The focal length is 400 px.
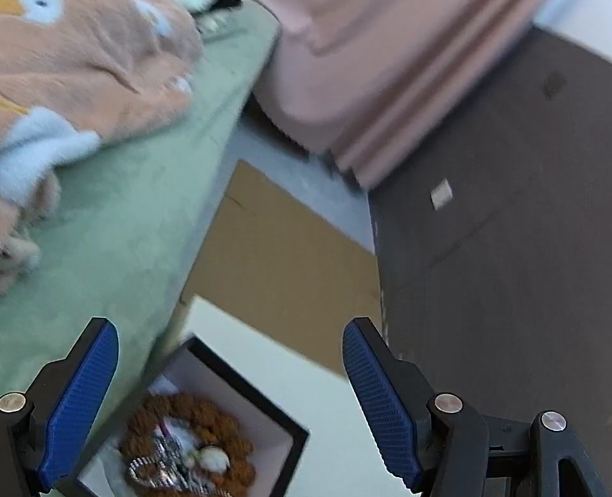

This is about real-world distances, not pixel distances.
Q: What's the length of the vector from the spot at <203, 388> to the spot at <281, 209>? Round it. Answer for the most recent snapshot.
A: 44 inches.
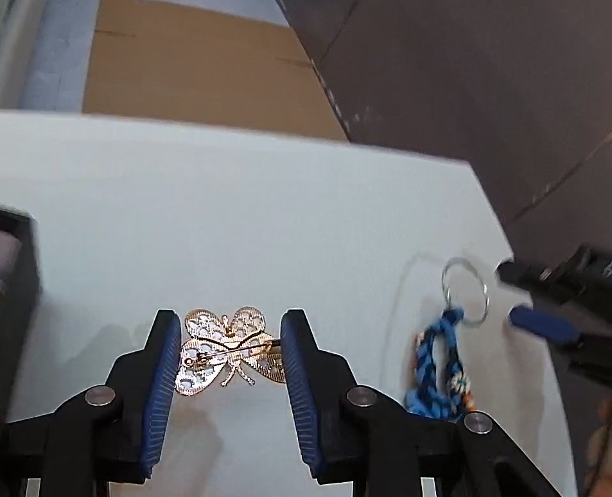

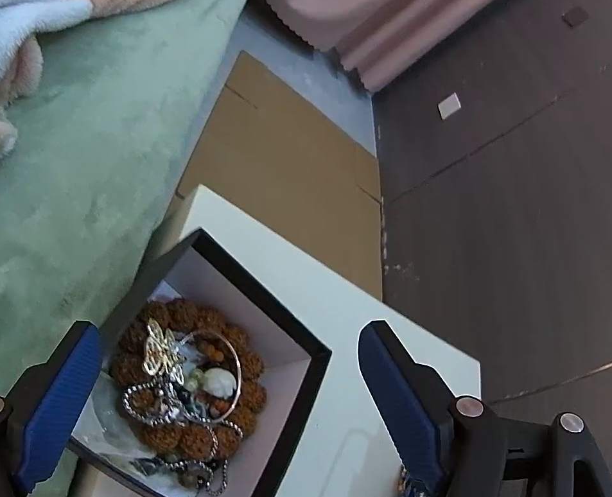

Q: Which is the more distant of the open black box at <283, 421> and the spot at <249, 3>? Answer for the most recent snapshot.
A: The spot at <249, 3>.
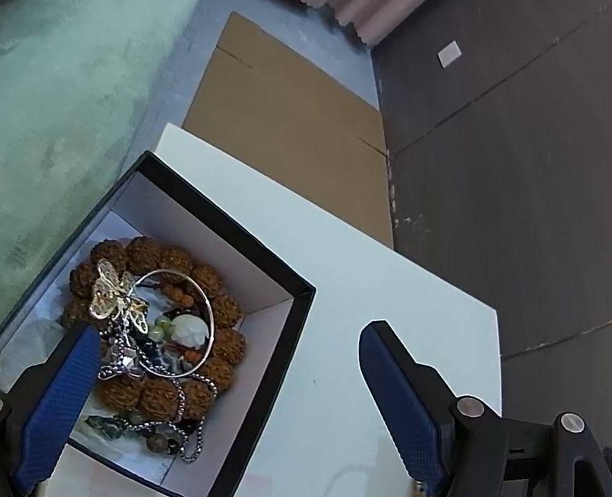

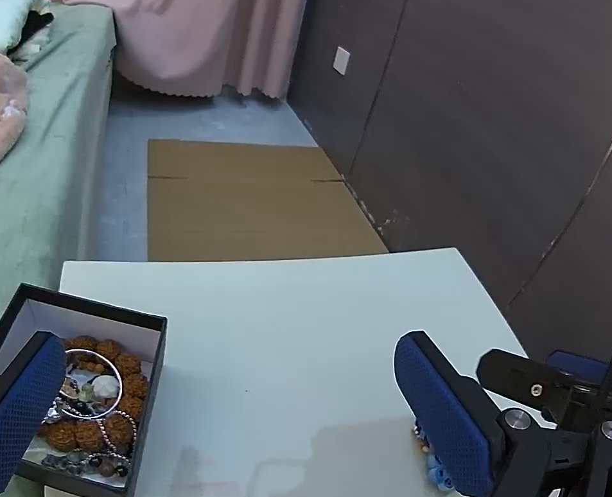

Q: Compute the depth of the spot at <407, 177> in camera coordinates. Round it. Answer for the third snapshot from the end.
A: 53 inches.
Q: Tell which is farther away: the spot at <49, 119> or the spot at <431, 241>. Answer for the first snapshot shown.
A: The spot at <431, 241>.
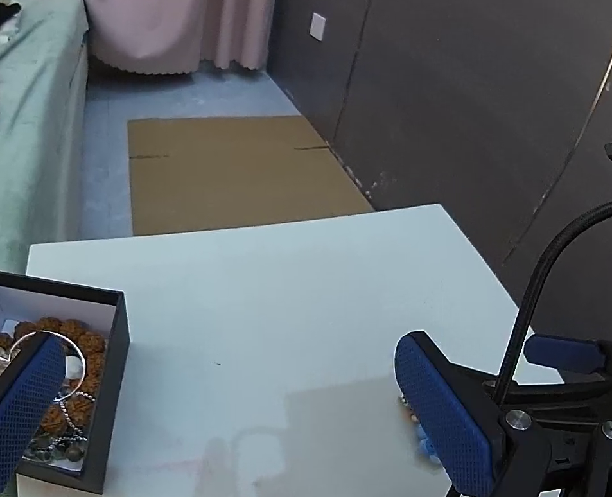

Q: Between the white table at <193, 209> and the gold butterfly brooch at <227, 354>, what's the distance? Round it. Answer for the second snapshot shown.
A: 4 inches.
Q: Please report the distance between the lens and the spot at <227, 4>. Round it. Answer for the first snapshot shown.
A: 30 inches.
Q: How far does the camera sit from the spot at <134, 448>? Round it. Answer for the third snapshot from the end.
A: 6 inches.
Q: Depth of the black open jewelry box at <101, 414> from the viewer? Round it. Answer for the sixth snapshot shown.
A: 7 inches.
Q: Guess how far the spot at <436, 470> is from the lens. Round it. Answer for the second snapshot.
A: 3 inches.
